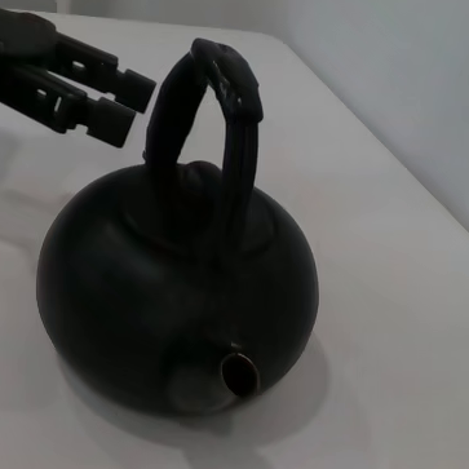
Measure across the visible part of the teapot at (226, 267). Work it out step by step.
Physical size ≈ 11.5 cm
Edges: (107, 174), (310, 332)
Apparent size = √((310 - 107)² + (332 - 174)²) = 257 px
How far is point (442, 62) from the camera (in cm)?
56.6
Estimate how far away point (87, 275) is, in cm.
32.2
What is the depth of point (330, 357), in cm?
41.0
